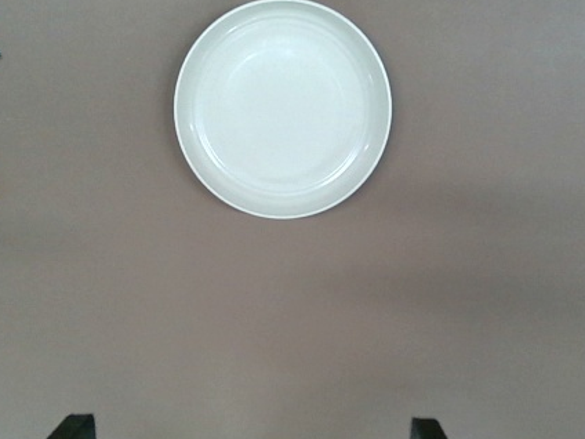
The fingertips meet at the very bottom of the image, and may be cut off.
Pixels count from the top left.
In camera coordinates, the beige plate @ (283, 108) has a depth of 19.8 inches.
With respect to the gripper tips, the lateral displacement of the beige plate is 0.2 inches to the right.
